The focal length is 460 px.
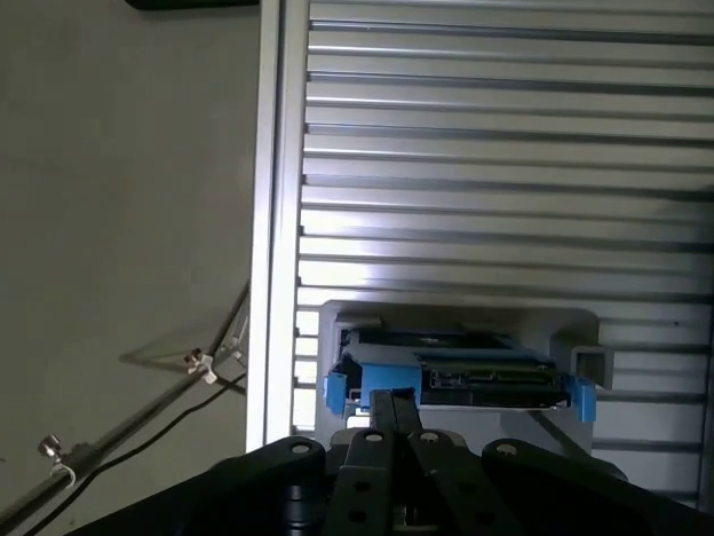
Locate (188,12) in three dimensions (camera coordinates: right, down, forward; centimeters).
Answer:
(-43.3, -65.6, 115.6)

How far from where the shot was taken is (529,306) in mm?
351

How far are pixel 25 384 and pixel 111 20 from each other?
3.171ft

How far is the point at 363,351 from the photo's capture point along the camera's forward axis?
0.227 metres

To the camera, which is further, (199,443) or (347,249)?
(199,443)

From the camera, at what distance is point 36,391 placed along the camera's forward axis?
1157mm

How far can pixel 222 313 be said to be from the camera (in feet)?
3.783

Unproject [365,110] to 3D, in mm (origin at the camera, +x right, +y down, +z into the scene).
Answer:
(7, -122, 352)

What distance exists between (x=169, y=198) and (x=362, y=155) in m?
0.936

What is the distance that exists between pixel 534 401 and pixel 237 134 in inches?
43.47

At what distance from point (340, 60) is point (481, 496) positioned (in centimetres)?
33.7

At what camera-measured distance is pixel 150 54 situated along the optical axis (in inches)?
45.46

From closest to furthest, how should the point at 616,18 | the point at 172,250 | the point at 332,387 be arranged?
the point at 332,387 → the point at 616,18 → the point at 172,250

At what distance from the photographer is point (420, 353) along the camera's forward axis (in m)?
0.234

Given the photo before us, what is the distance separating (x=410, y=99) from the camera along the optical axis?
1.151ft

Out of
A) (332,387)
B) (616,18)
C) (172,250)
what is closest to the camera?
(332,387)

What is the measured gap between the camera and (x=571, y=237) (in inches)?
13.80

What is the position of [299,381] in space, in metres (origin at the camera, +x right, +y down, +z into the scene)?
(-0.046, 0.090, 0.356)

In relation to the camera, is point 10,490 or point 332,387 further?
point 10,490

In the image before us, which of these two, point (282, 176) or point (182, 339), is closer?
point (282, 176)

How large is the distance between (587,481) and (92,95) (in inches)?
53.99

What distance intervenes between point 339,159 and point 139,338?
3.295 feet

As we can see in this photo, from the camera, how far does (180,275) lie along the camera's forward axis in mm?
1152
